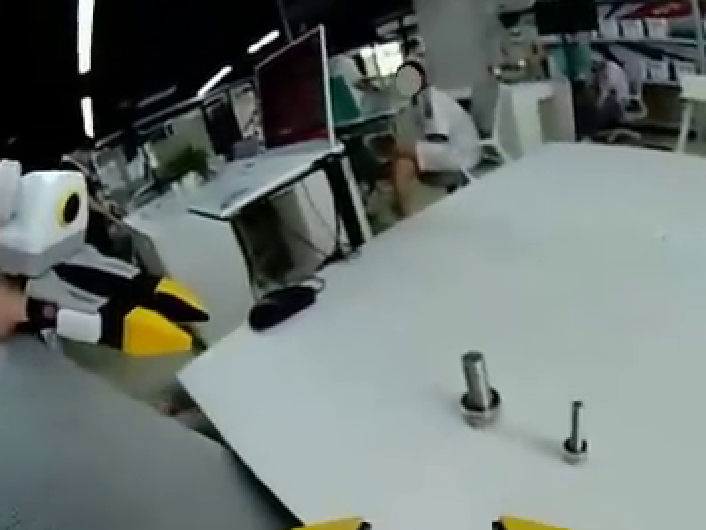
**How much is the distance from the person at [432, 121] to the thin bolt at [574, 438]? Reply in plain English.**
Straight line: 2.4 m.

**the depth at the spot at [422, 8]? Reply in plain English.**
5.1 m, roughly.

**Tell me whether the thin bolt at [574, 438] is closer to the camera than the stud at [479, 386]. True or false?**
True

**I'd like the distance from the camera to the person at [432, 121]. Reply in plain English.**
Roughly 2.4 m from the viewpoint.

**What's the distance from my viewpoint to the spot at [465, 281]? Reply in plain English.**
The camera is 0.6 m from the spot at [465, 281].

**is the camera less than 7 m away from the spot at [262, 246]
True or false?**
True

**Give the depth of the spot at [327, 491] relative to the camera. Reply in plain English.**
It's 0.3 m away.

